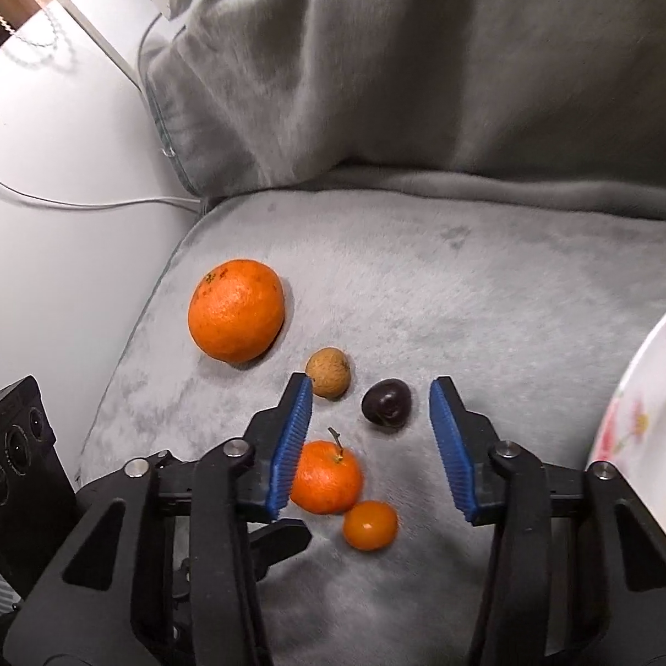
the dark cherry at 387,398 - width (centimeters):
2.4
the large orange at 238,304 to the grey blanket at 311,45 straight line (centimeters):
16.2
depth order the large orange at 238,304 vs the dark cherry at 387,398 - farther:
large orange
